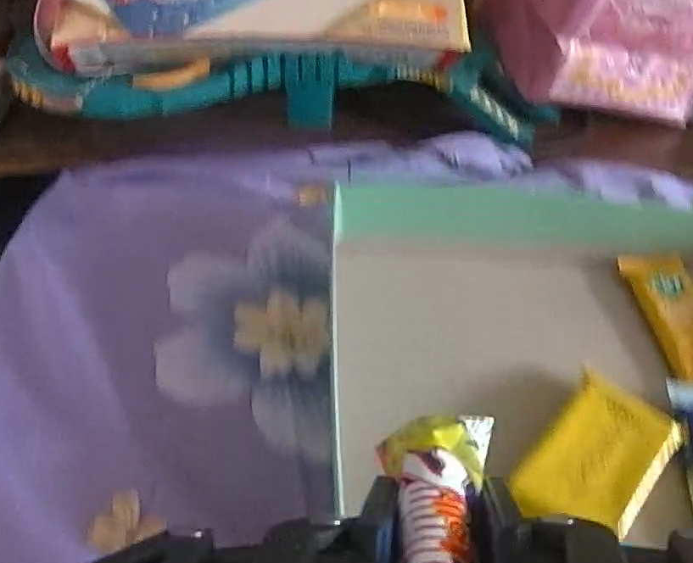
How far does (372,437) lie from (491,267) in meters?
0.15

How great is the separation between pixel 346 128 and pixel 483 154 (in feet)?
0.38

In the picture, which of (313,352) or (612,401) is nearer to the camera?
(612,401)

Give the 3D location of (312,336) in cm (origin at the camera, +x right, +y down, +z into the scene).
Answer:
(-2.0, 3.1, 36.0)

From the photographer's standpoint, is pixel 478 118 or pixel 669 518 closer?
pixel 669 518

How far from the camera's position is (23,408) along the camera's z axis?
309mm

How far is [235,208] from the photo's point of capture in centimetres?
42.9

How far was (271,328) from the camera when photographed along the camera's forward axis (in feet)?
1.19

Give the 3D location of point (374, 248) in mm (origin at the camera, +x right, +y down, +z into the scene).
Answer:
(18, -21, 405)

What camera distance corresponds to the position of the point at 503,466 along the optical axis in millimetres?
299

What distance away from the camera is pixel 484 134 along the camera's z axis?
0.51 meters

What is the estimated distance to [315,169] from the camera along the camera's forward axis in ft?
1.51

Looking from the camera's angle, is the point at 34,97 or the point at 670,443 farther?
the point at 34,97

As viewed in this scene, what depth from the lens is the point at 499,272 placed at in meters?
0.40

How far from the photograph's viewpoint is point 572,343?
1.187 ft

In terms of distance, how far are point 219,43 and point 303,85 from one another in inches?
3.12

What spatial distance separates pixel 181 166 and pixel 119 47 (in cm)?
10.5
